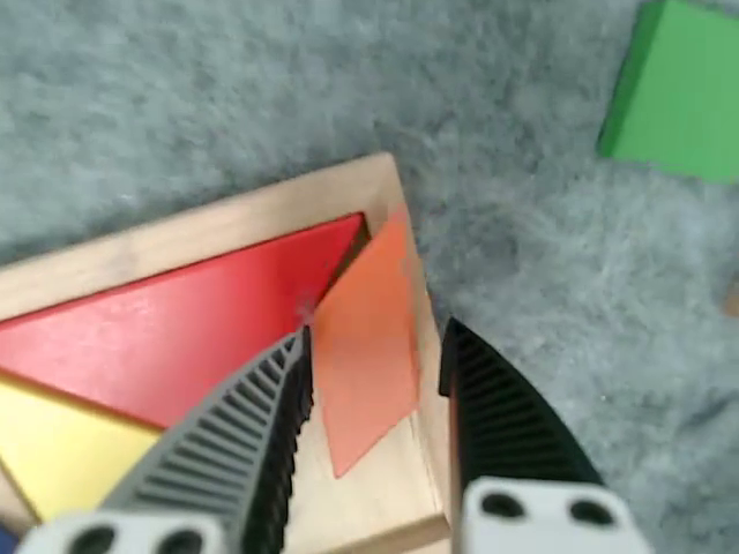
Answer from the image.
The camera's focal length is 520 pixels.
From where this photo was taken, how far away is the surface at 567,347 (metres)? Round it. roughly 0.11 metres
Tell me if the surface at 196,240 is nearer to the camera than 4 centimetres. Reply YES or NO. NO
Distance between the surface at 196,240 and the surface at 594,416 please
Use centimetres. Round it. roughly 9 centimetres
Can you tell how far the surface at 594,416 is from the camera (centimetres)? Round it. roughly 12 centimetres
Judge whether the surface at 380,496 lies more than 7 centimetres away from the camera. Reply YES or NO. YES
